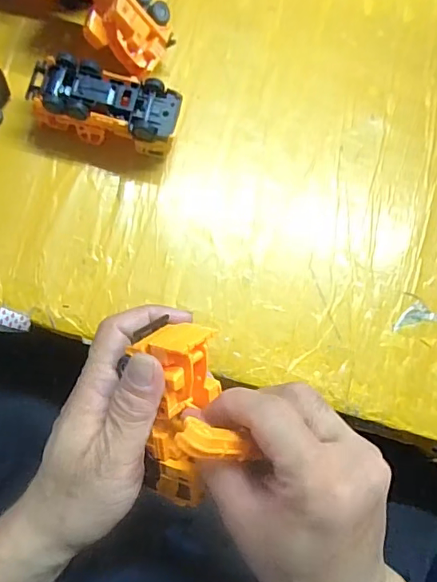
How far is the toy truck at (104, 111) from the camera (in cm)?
34.8
